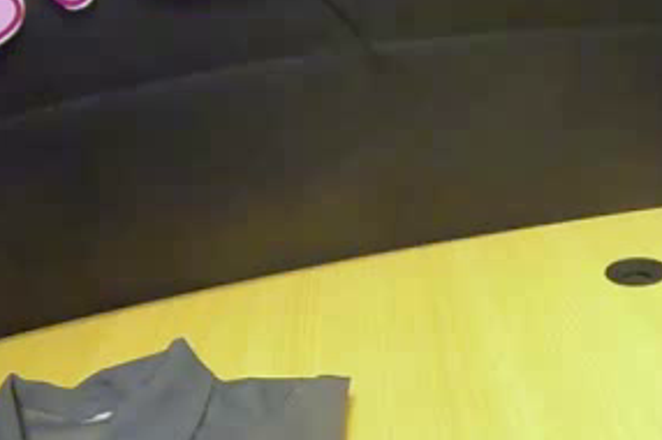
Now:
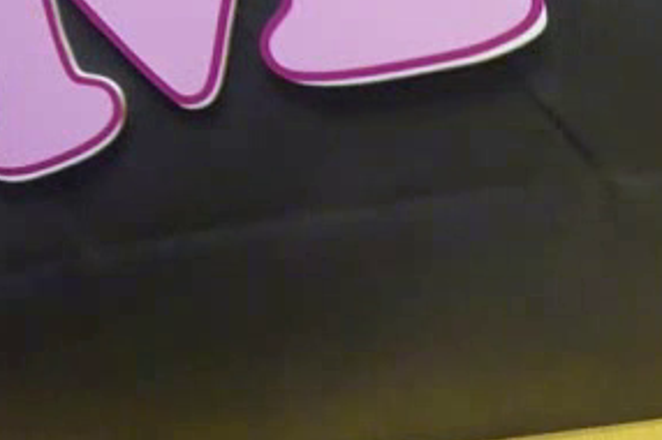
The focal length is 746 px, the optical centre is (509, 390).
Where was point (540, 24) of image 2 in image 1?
out of view
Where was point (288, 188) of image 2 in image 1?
[139, 65]
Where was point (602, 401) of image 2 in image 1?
[379, 229]
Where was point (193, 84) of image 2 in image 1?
out of view
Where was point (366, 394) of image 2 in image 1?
[193, 232]
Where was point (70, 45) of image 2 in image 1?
out of view
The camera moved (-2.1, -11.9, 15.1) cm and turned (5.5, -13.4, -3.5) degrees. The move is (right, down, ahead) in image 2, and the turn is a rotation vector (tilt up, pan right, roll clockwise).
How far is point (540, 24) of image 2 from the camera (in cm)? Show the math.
Same point in image 1: out of view, so can't triangulate
Estimated depth ~ 34.8 cm
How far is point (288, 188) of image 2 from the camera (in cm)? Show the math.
Same point in image 1: (139, 65)
Lens distortion: too large to triangulate
Estimated depth ~ 41.5 cm
